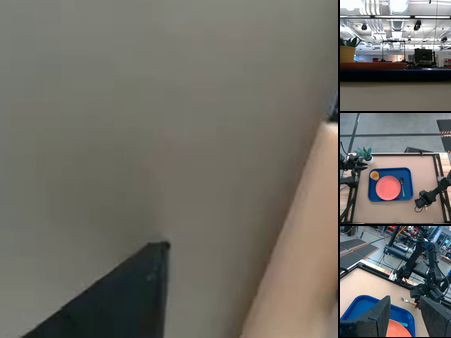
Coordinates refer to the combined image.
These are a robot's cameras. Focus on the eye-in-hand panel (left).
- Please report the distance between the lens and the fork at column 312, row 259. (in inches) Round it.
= 4
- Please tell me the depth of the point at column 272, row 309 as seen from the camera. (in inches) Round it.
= 4
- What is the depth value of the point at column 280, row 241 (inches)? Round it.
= 4
